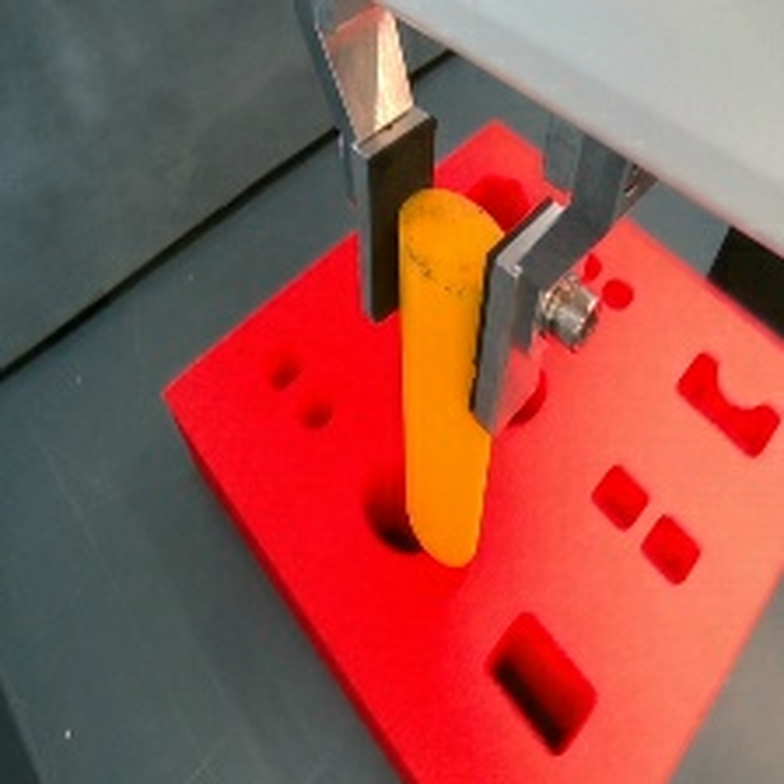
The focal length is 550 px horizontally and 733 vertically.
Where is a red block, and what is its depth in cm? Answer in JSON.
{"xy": [540, 698], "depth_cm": 23.6}
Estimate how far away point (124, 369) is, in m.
0.32
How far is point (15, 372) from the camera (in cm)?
31.6
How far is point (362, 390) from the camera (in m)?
0.25
